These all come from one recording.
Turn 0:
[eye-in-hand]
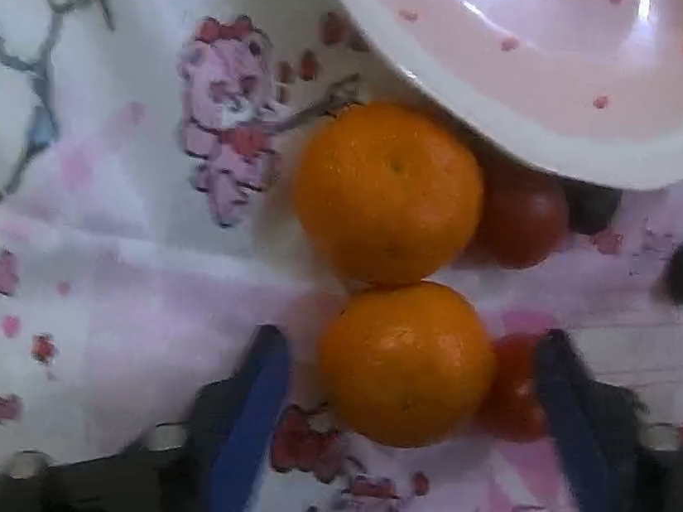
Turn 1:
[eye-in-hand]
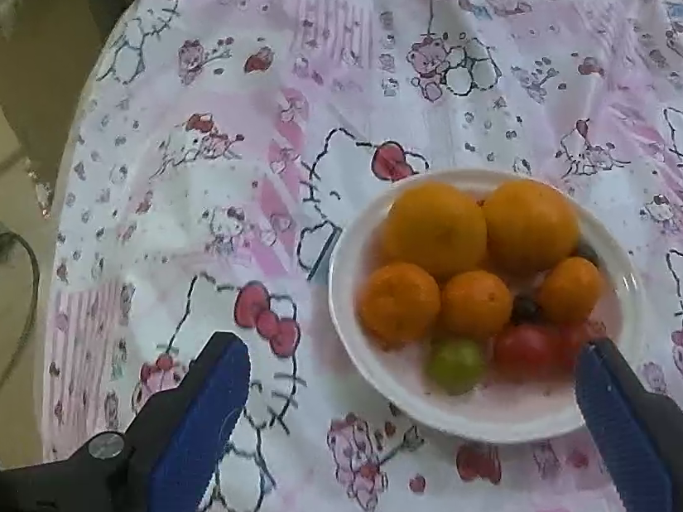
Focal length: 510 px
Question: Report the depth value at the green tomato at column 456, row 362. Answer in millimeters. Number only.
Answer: 269

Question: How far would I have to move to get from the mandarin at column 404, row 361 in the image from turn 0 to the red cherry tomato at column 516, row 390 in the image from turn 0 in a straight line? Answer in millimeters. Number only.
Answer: 36

